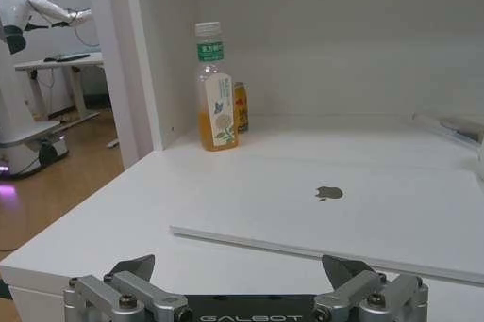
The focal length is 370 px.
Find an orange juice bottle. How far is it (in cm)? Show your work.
Position in the image: (213, 87)
Edges: (207, 22), (220, 150)
Size in pixels = sqrt((220 - 207)**2 + (150 - 22)**2) = 129 px
Physical size ~ 20.1 cm
Distance from the camera = focal length * physical size / size in pixels = 370 * 20.1 / 129 = 57.7 cm
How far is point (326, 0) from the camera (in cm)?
69.3
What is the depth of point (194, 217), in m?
0.405
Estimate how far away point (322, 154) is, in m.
0.573
